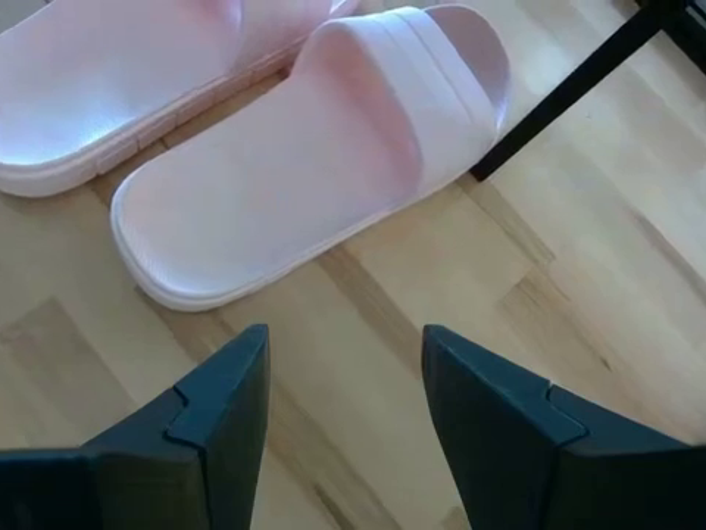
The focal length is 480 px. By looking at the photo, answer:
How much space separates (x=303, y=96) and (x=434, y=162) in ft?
0.254

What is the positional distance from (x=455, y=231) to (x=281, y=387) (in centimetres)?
13.4

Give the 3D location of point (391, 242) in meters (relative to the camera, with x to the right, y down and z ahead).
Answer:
(0.021, -0.013, 0.272)

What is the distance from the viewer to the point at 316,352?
0.797 ft

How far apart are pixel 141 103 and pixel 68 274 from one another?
3.52 inches

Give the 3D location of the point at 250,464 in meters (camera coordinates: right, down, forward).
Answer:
(-0.018, 0.035, 0.083)

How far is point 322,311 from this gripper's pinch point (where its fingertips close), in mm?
141

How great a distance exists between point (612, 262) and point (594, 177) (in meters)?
0.058

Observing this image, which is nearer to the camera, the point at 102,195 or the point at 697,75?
the point at 102,195

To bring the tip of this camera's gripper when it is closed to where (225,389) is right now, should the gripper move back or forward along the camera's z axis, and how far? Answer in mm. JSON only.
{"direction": "back", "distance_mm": 39}

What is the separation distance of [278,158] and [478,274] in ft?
0.430

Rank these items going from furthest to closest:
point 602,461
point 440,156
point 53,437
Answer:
point 440,156
point 53,437
point 602,461

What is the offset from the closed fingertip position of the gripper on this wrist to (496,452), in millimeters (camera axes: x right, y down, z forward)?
(21, 11, -32)

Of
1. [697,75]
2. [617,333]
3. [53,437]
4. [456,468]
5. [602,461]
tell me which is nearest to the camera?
[602,461]

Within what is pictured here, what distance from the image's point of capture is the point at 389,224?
0.274 metres

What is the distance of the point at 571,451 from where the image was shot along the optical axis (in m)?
0.061

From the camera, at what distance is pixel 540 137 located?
32.2cm

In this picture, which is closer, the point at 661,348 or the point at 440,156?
the point at 440,156

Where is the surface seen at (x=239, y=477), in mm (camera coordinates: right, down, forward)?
(-18, 34, 74)

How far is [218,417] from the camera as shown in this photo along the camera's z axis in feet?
0.205

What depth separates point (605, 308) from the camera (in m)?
0.301

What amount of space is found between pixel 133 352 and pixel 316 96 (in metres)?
0.159

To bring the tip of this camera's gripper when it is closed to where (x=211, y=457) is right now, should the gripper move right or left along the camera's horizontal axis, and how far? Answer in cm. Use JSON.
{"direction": "left", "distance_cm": 1.9}

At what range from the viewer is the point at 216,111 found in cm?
26.2

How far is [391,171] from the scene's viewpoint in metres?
0.255

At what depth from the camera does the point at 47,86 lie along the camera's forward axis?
0.702 ft

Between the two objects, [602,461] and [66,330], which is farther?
[66,330]
